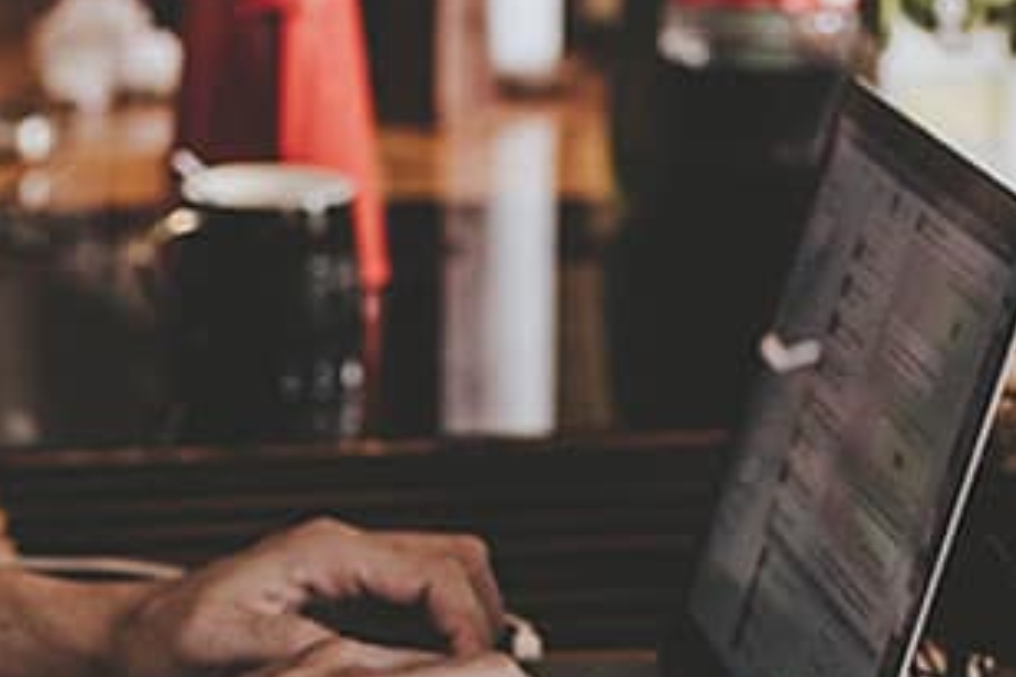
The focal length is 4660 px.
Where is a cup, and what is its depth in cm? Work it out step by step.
Position in the image: (265, 305)
Edge pixels: (255, 163), (275, 440)
Size in pixels = √((275 − 255)² + (440 − 163)²) = 278 px
True size ≈ 11.1 cm
Distance from the camera = focal length × true size ÷ size in pixels = 4660 × 11.1 ÷ 278 = 186.1 cm
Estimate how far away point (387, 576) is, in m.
1.480
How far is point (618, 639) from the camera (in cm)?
153.1
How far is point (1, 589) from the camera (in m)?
1.501
